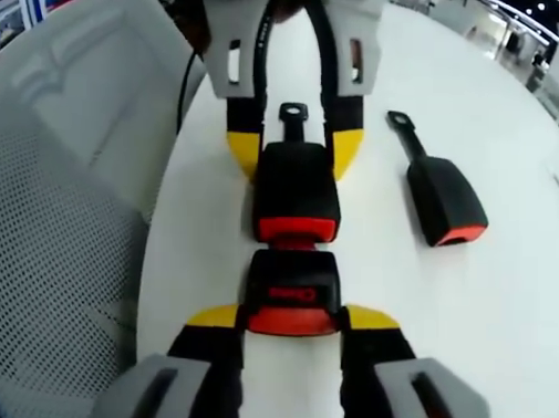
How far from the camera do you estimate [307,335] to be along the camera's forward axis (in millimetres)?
108

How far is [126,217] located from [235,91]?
136 millimetres

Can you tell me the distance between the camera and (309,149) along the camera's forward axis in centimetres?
15.7

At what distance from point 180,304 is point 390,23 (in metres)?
0.866

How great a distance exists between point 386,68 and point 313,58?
0.388 ft

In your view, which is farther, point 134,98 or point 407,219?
point 134,98

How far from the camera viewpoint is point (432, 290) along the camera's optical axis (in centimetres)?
12.8

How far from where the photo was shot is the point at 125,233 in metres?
0.161

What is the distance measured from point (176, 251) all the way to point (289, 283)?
82 mm

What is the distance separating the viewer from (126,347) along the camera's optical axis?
0.400ft

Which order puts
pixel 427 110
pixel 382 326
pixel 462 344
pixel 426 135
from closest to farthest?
1. pixel 382 326
2. pixel 462 344
3. pixel 426 135
4. pixel 427 110

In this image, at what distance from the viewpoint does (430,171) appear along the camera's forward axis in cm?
14.8

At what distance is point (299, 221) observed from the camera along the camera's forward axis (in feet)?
0.413

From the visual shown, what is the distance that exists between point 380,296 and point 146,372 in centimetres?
13.0

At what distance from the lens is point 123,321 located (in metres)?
0.130

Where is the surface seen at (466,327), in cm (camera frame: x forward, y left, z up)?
(11.1, -13.3, -8.6)

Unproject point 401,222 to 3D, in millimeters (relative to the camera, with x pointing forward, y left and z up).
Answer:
(155, -89, -10)

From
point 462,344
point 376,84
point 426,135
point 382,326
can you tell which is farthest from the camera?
point 376,84

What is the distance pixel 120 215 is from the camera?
0.161 meters

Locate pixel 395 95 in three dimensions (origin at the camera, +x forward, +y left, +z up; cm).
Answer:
(24.7, -14.8, 14.4)

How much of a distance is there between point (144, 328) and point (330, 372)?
0.116 metres

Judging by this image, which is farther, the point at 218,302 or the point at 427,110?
the point at 427,110

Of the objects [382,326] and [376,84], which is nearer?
[382,326]
